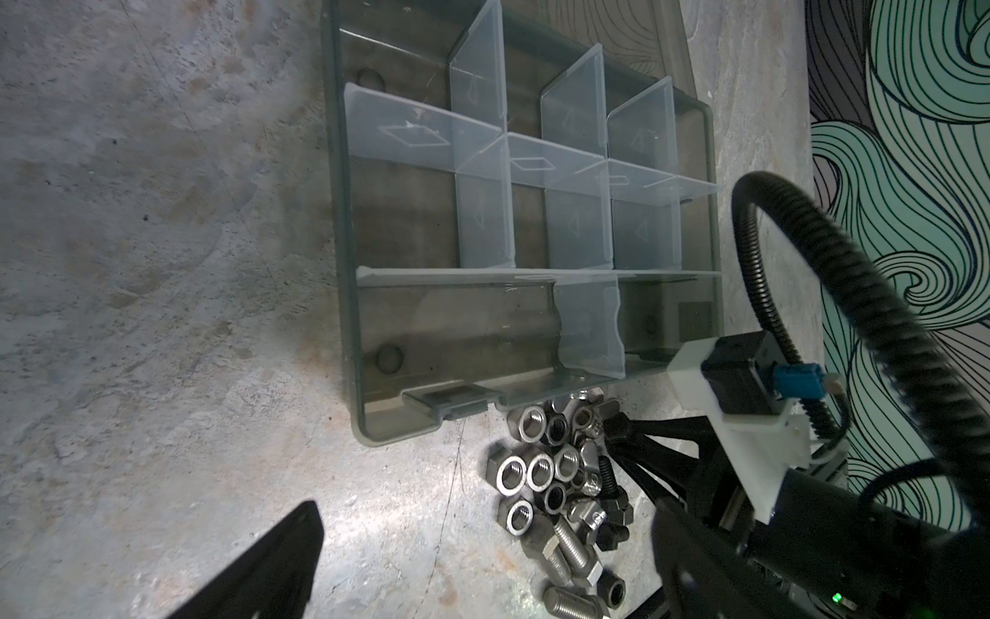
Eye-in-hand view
Tell me how much farther the gripper must advance to line up with the silver screw at [562, 598]. (Unit: centimeters) Roughly is fine.
7

how far is the silver screw at [562, 598] off the gripper line vertically in the hand cam
(Unit: centimeters) Roughly is fine.
18 down

Left or right: where is the silver screw at [562, 598] relative to the jaws?
right

